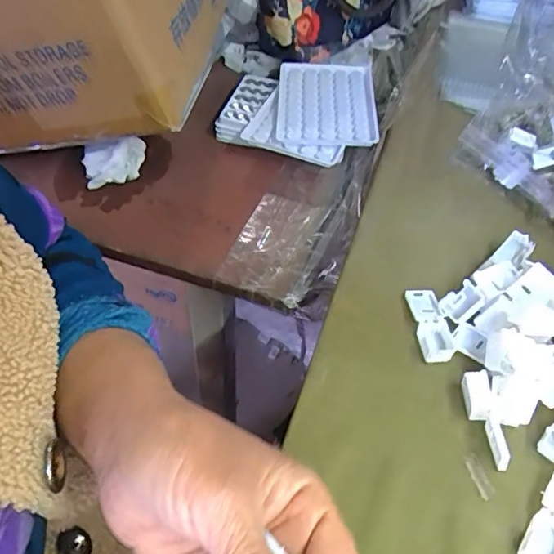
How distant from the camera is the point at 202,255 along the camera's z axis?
17.73 inches

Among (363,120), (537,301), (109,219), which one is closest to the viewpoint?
(537,301)

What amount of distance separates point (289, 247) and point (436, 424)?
0.195 m

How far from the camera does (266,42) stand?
60.5 centimetres

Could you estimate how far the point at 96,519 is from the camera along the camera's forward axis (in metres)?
0.369

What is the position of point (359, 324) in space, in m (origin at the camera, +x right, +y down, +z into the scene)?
(0.055, 0.032, 0.365)

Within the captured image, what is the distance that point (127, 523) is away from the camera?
227mm

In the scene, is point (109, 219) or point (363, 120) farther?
point (363, 120)

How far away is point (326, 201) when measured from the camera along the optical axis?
48.7cm

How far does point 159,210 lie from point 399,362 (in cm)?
25.2

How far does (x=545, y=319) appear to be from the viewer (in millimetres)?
329

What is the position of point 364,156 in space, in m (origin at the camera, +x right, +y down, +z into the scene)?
(0.082, -0.112, 0.507)

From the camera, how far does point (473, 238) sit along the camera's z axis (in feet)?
1.347

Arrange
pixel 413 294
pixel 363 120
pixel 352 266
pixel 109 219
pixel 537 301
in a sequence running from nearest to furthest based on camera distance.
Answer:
1. pixel 537 301
2. pixel 413 294
3. pixel 352 266
4. pixel 109 219
5. pixel 363 120

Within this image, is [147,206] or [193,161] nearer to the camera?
[147,206]

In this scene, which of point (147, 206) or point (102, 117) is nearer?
point (102, 117)

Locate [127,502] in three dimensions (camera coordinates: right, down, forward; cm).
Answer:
(-6.1, 9.1, 22.1)

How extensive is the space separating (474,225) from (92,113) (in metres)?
0.311

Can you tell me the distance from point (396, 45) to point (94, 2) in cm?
40.6

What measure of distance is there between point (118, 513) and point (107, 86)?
30.6cm

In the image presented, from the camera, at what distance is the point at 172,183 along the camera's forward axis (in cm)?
50.4

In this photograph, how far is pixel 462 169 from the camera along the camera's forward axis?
45.5 cm

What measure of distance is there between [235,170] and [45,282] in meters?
0.286
